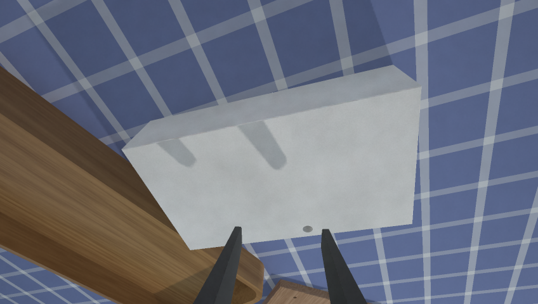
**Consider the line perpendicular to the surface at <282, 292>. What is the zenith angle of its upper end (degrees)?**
0

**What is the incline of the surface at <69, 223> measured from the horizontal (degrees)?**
0

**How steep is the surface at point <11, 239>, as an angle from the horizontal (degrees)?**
90

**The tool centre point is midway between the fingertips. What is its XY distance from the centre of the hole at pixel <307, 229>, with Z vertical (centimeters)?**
3

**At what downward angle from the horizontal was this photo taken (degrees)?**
56

